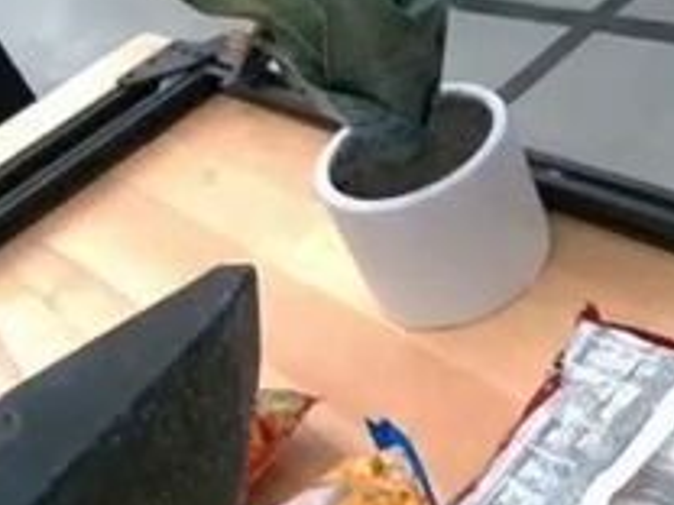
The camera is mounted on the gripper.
Give me the range from the camera to the spot at (371, 89).

0.434 metres.

Estimate the camera's range to the spot at (659, 432).

0.359 metres.

How far into the scene is the spot at (137, 254), counting from the camera?

0.657 metres.

I want to know how far the spot at (623, 105) is from the camera.

2.155 metres.

Please report the distance between the lens and the spot at (429, 241).

0.458 metres.

Is the spot at (34, 292) less than 0.3 metres out from the lens? Write 1 for yes and 0 for no.

0

What's the range from the camera to the spot at (435, 292)?

0.476 metres.

